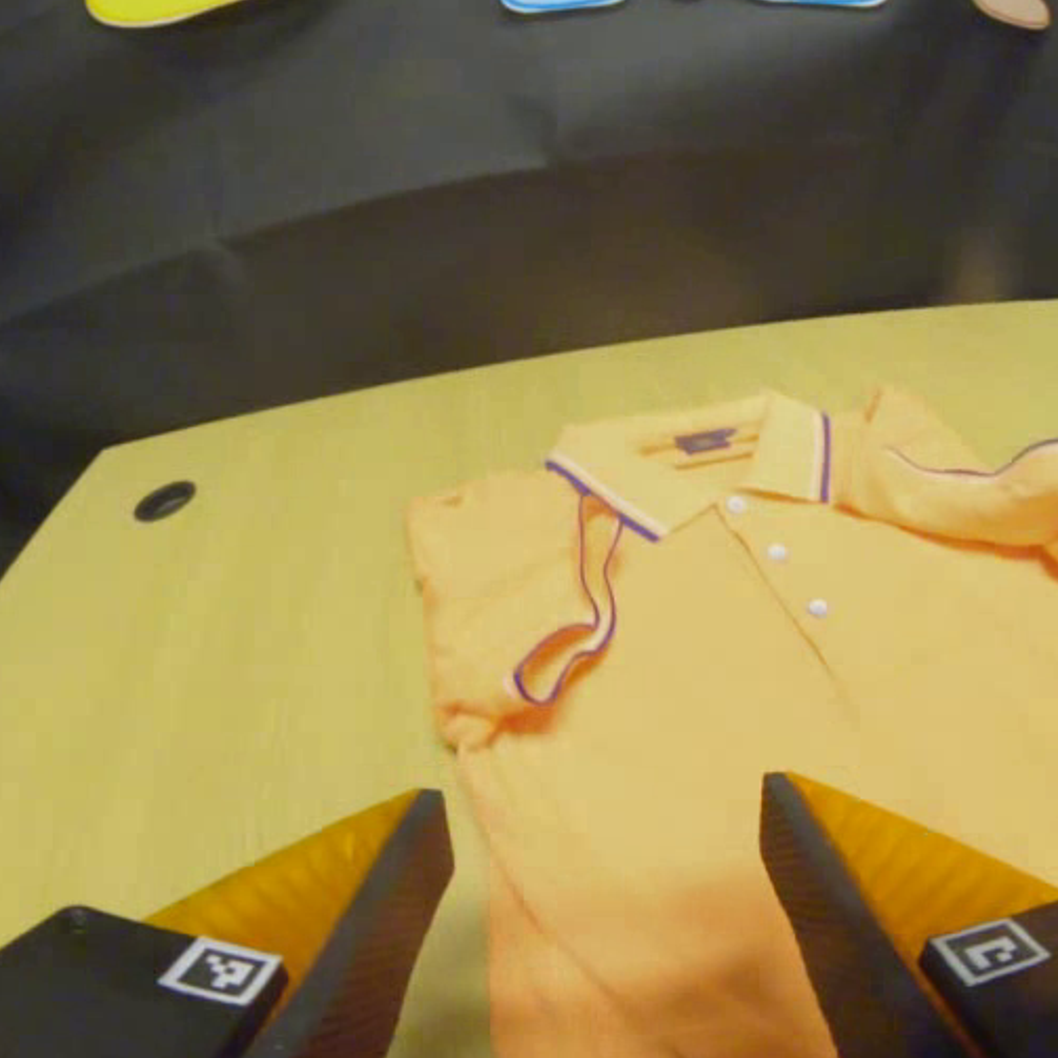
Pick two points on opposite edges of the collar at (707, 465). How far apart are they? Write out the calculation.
True size ≈ 15.1 cm
Opposite edges: (579, 488), (834, 443)
Size in the image = √((834 − 579)² + (488 − 443)²) = 259 px
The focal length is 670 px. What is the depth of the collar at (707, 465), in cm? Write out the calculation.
Depth = focal length × true size / size in the image = 670 × 15.1 / 259 = 39.1 cm
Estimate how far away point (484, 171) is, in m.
0.520
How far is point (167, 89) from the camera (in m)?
0.440
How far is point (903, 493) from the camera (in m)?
0.313
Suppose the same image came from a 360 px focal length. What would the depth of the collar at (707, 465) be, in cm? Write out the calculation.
Depth = focal length × true size / size in the image = 360 × 15.1 / 259 = 21.0 cm
